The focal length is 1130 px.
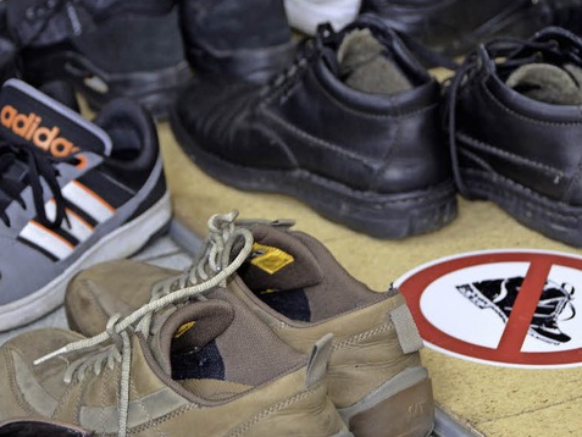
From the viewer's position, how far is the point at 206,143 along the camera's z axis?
263 centimetres

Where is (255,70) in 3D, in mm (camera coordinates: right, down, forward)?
(-94, -394, 3012)

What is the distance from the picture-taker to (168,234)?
2.41 m

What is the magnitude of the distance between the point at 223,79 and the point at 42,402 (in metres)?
1.46

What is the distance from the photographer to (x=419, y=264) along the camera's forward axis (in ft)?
7.26

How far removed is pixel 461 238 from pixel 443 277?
0.59 feet

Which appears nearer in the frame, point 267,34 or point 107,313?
point 107,313

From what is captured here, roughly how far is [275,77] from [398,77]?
286 millimetres

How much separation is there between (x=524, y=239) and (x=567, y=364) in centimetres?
47

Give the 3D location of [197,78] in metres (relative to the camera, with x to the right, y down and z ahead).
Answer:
(-0.24, -0.36, 2.93)

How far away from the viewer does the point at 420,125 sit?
218cm

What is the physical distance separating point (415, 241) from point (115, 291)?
0.73 meters

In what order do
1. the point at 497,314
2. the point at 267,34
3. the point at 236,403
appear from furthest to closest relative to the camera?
the point at 267,34 → the point at 497,314 → the point at 236,403

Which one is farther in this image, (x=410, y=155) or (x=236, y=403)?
(x=410, y=155)

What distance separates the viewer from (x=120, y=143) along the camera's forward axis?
2.30 meters

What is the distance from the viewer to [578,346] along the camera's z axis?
1912 mm

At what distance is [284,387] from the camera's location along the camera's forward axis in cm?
137

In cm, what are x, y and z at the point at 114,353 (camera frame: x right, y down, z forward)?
(-23, 18, 148)

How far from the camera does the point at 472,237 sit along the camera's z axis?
231 cm

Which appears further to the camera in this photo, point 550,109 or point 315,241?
point 550,109

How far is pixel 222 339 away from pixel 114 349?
145 mm

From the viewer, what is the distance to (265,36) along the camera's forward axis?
3.02 meters

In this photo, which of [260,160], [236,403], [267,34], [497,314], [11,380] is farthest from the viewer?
[267,34]
